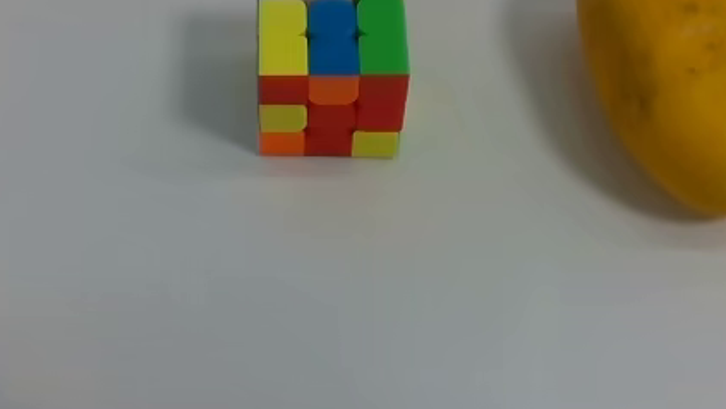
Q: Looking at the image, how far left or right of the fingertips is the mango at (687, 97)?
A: right 0.110 m
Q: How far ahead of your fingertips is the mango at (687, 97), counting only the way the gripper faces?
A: 0.198 m
